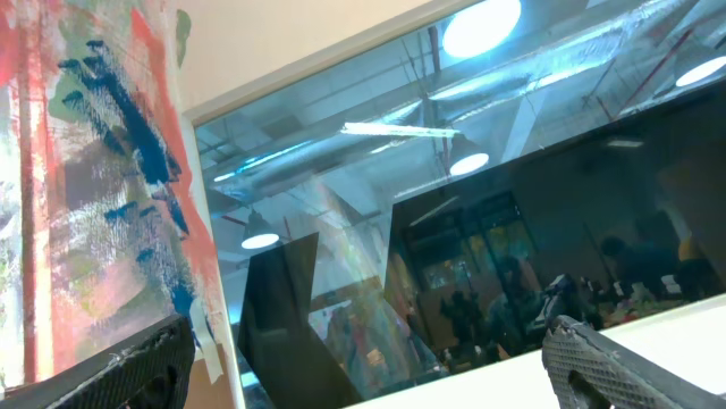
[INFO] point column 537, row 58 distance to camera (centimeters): 95.2
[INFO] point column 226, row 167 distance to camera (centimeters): 107.9
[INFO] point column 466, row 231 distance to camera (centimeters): 89.2
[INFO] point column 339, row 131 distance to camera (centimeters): 103.0
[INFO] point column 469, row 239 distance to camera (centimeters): 88.6
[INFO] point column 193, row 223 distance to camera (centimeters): 96.1
